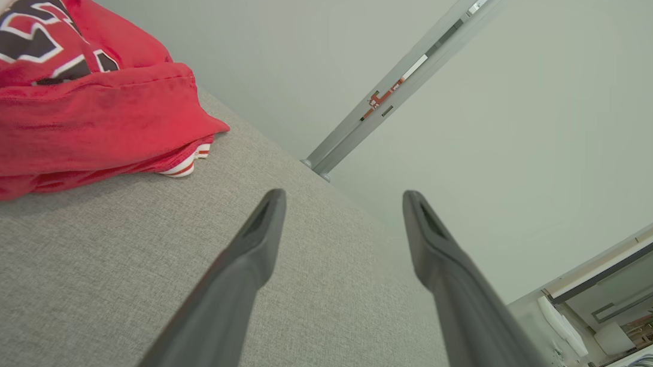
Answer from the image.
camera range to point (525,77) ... 68 cm
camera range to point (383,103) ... 73 cm
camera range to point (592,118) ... 73 cm
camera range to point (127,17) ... 63 cm
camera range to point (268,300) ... 25 cm
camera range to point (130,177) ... 24 cm
